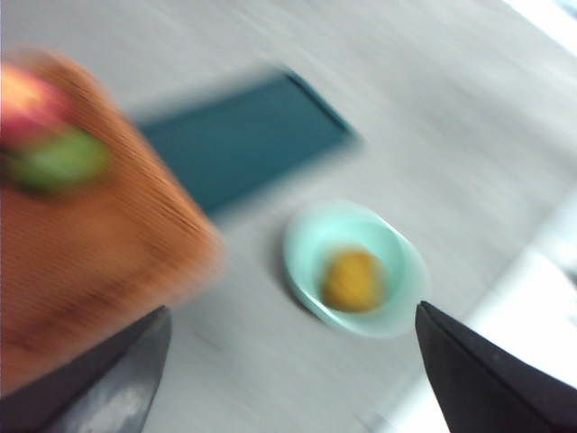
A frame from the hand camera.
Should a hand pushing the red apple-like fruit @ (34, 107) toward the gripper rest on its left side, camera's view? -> Yes.
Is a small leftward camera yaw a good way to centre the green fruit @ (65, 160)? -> Yes.
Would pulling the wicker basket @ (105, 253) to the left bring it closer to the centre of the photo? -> No.
